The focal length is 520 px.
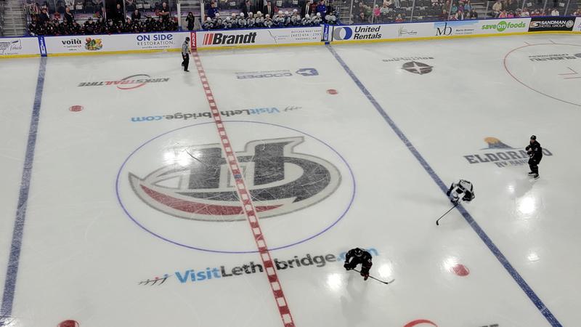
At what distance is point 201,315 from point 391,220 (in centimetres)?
463

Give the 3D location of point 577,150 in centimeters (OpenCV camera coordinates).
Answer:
(787, -35, 1416)

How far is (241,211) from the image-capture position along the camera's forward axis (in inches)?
439

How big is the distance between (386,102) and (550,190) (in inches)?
227

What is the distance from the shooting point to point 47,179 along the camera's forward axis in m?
11.8

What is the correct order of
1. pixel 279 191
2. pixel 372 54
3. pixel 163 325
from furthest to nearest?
1. pixel 372 54
2. pixel 279 191
3. pixel 163 325

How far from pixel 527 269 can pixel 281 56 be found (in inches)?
503

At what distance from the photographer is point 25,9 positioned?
2009cm

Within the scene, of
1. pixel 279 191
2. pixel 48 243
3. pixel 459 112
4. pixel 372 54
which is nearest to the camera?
pixel 48 243

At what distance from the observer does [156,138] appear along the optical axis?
13.7 m

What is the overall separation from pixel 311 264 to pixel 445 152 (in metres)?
5.87

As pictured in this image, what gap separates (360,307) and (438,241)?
8.55ft

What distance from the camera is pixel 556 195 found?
12.3 meters

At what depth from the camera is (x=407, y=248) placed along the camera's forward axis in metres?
10.4

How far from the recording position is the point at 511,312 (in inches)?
358

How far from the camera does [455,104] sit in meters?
16.7

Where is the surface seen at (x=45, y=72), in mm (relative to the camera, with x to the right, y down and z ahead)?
(-8310, -3090, 17469)

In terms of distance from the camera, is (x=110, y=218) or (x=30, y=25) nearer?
(x=110, y=218)

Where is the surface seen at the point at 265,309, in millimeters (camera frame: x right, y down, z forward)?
(-432, 2510, 8883)

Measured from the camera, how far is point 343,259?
32.8 ft

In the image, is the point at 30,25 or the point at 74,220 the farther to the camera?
the point at 30,25

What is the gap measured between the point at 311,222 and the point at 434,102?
788 cm
